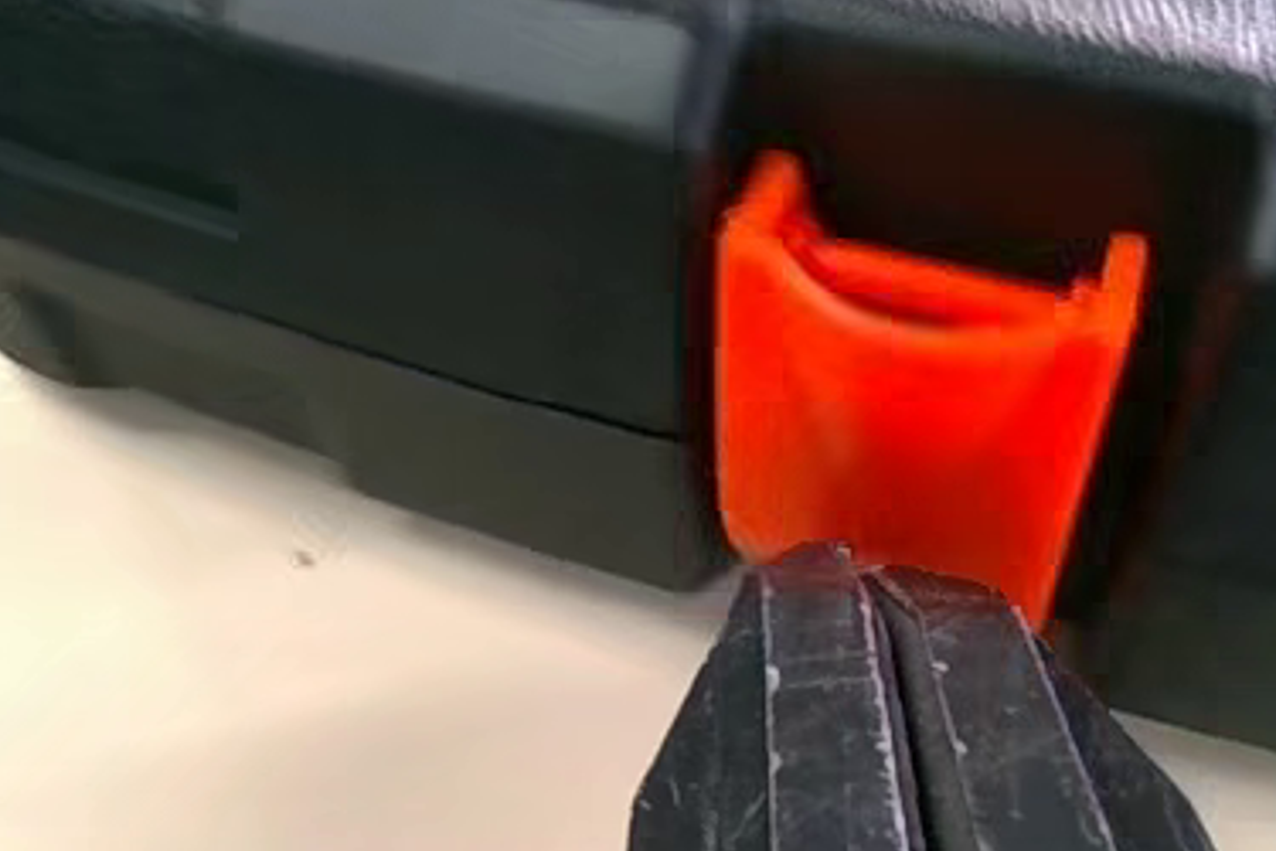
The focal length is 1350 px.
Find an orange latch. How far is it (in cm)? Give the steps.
Location: (906, 403)
Endpoints: (720, 343), (1101, 433)
Apparent size = √((1101 - 720)² + (433 - 343)²) = 391 px
True size ≈ 2.7 cm
Depth = focal length · true size / apparent size = 1350 · 2.7 / 391 = 9.3 cm
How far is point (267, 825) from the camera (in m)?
0.111
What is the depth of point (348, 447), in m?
0.127
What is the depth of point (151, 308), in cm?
12.0
